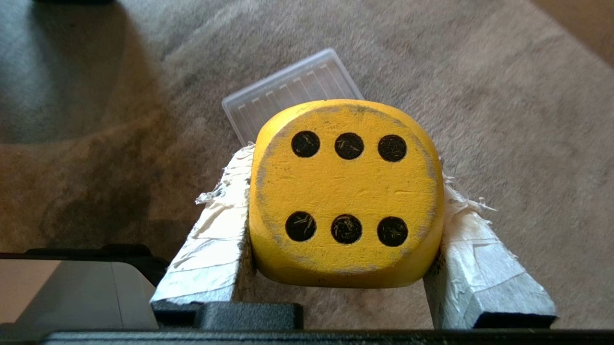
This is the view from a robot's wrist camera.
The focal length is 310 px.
How far away does pixel <153, 112> sit from the point where this was shot? Tell me briefly.
=> 0.672 meters.
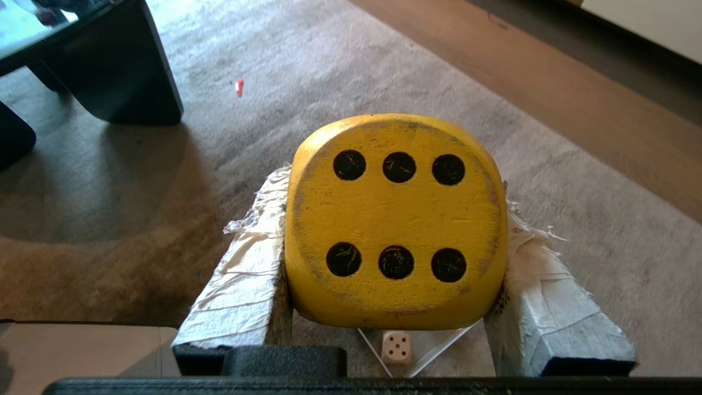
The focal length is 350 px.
How far away does pixel <517, 150> sit from the point where this was shot? Tell me briefly.
=> 0.899 meters.
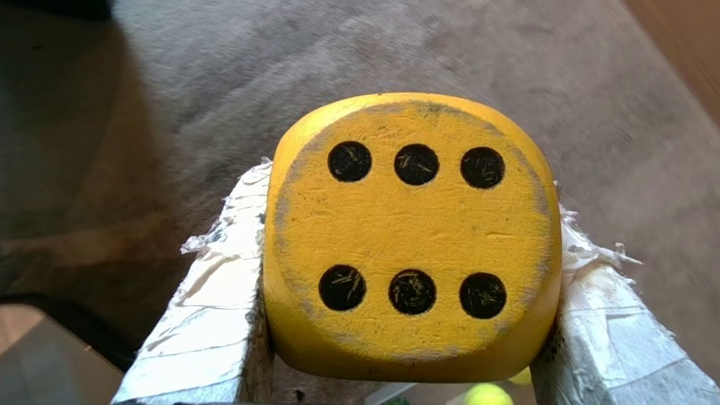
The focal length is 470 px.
How far away does pixel <503, 77> sit from the point where this was shot? Tell me briefly.
=> 0.750 meters.
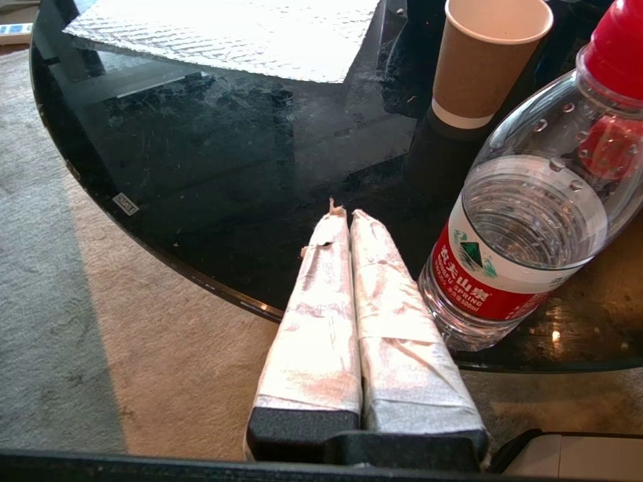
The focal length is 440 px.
How far away does pixel <195, 424> sit from the point where this was shot? Tell me briefly.
=> 0.667 meters.
